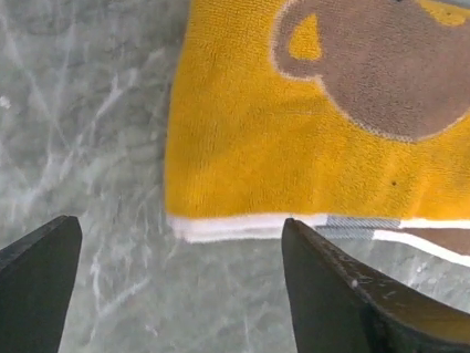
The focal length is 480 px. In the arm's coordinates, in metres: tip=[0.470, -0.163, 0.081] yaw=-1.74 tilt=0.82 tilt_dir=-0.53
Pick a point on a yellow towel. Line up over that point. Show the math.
Yellow towel: pixel (387, 115)
Where the gripper would land: (127, 187)
Error right in the picture ≈ 0.123 m
Error up in the picture ≈ 0.033 m
Picture right, in the arm's axes = (cos(yaw), sin(yaw)) = (cos(-1.74), sin(-1.74)) = (-0.168, -0.986)
Picture up, in the arm's axes = (-sin(yaw), cos(yaw)) = (0.986, -0.168)
Move = error right * picture right + error up * picture up = 0.123 * (-0.168, -0.986) + 0.033 * (0.986, -0.168) = (0.012, -0.127) m
New position = tip + move = (0.470, -0.163) + (0.012, -0.127) = (0.482, -0.290) m
Distance to move = sqrt(0.012^2 + (-0.127)^2) = 0.128 m
Lined up before the move (within 0.02 m)? 0.128 >= 0.02, so no
